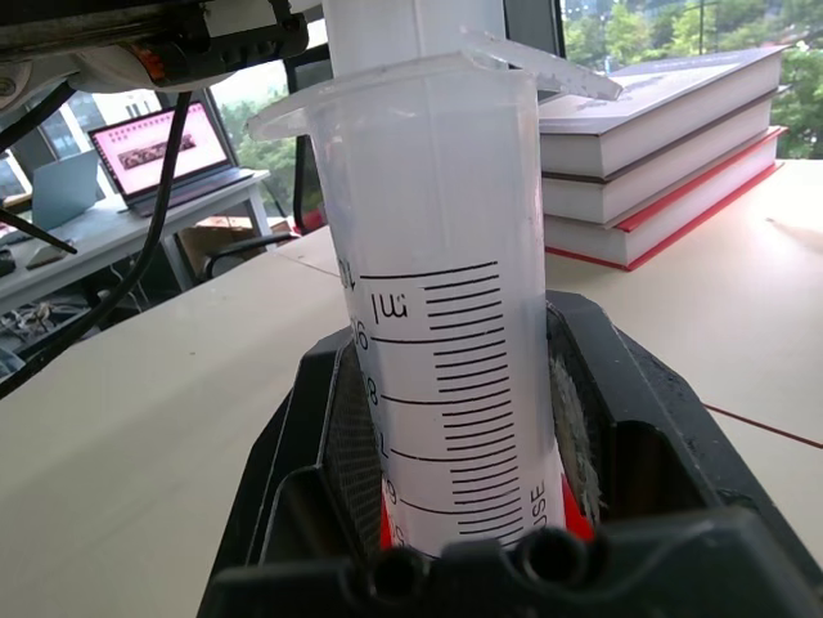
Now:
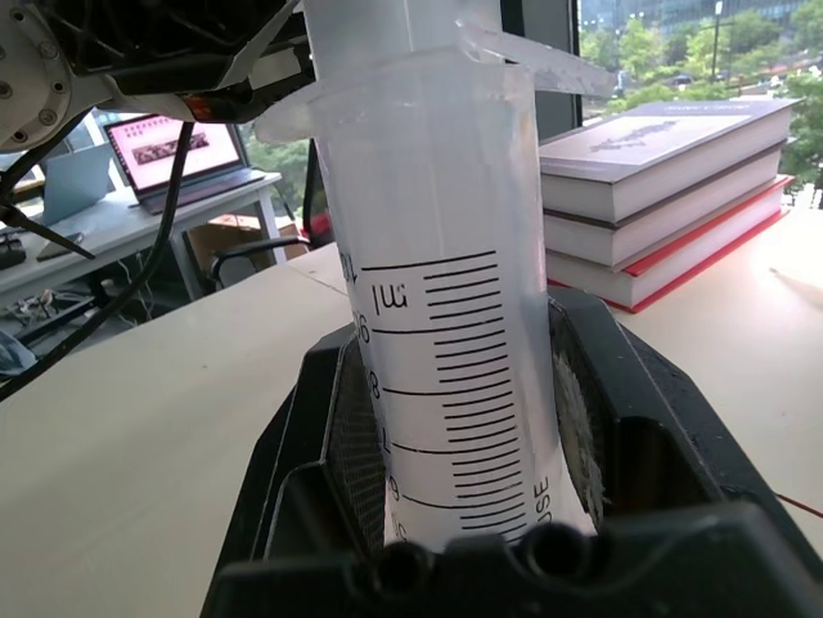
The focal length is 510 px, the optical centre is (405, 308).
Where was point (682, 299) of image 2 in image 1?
[678, 253]
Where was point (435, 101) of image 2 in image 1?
moved
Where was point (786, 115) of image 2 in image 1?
[776, 63]
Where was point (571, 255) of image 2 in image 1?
[561, 216]
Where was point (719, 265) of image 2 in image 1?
[714, 220]
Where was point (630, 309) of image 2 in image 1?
[626, 267]
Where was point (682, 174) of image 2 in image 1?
[671, 126]
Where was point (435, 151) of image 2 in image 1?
moved
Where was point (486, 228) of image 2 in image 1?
moved
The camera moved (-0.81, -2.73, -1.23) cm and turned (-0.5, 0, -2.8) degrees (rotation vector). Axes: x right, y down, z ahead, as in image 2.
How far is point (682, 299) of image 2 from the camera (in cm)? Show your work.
Match in image 1: (678, 253)
Lens distortion: small
Corrected for the turn = (678, 253) rotated by (0.5, 0, 2.8) degrees = (681, 262)
Disparity in y = 262 − 299 = -37 px
Pixels from centre = 262 − 308 = -46 px
Depth = (focal length × move down − pixels from centre × move ahead) / disparity = (510 × (-2.73) − (-46) × (-1.23)) / (-37) = (-1392.3 − 56.58) / (-37) = -1448.88 / (-37) = 39.2 cm
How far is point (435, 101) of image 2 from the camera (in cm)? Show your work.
Match in image 1: it moved, so can't triangulate
Depth by eye ≈ 7.0 cm
